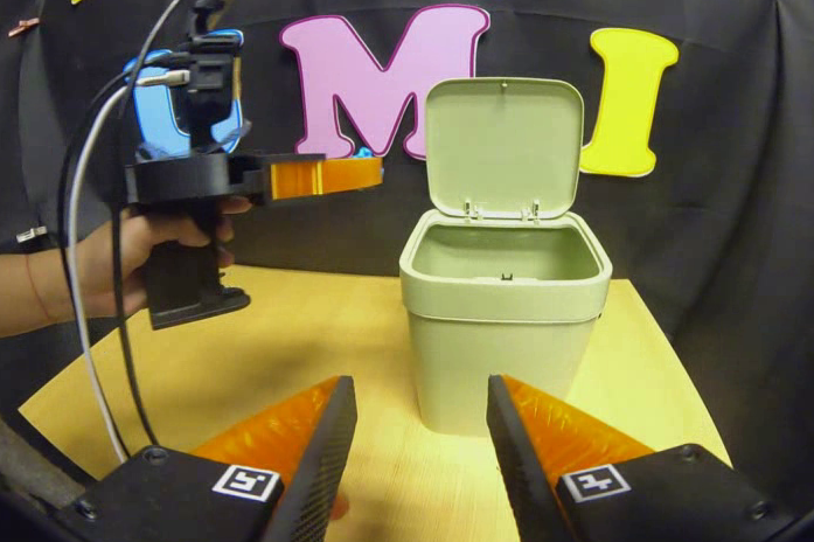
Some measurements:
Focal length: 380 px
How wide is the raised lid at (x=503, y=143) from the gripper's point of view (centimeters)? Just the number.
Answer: 18.9
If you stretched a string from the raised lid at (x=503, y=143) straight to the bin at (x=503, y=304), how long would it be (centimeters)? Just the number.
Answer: 22.5
